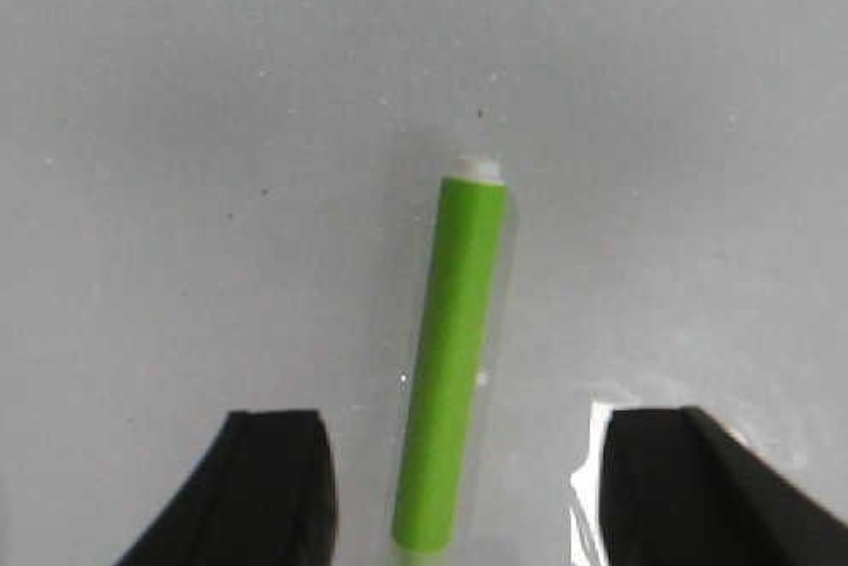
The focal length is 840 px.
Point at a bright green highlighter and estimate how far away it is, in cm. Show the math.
Position in the image: (472, 192)
Edge pixels: (412, 391), (471, 400)
Size in the image = √((471 - 412)² + (400 - 391)²) = 60 px
True size ≈ 1.5 cm
Distance = focal length × true size / size in the image = 840 × 1.5 / 60 = 21.0 cm
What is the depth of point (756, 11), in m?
0.207
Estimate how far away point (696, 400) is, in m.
0.215
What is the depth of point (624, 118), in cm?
21.1
